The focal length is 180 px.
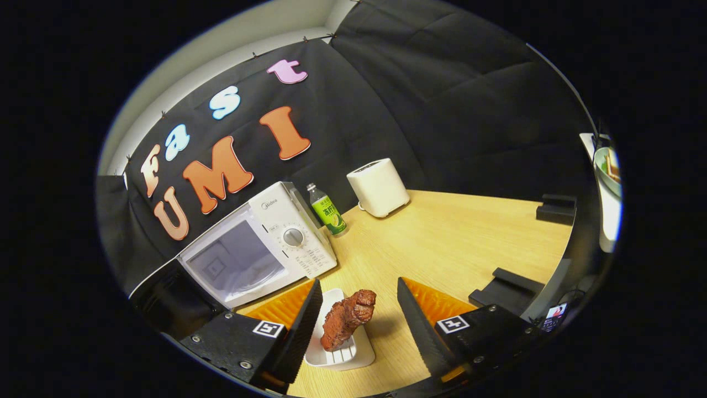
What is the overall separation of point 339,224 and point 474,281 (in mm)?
454

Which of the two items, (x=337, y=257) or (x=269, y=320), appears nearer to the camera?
(x=269, y=320)

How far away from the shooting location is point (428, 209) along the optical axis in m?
0.437

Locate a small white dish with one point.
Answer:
[353,351]

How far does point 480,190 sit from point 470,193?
67mm

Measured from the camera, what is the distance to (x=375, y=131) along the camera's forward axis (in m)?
0.862

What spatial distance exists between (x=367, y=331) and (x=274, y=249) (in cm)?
29.1

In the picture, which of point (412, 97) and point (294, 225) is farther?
point (412, 97)

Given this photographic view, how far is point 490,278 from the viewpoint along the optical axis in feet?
0.522

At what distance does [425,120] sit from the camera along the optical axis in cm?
72.8

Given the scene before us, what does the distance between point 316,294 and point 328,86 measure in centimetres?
104.5

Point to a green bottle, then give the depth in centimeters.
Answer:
[327,213], 56.0 centimeters

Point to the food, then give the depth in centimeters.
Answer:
[347,319], 13.6 centimeters

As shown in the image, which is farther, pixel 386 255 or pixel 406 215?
pixel 406 215

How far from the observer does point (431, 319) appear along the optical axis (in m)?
0.073

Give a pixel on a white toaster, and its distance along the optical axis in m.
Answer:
[378, 187], 0.494 m

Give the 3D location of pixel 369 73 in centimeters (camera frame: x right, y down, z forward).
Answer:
(8.7, -86.4, 77.0)

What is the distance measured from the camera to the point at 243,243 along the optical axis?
0.533m

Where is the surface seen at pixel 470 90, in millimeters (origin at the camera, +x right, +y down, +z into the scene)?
(454, -501, 441)

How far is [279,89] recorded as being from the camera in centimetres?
71.3

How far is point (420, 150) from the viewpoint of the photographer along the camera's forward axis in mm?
874
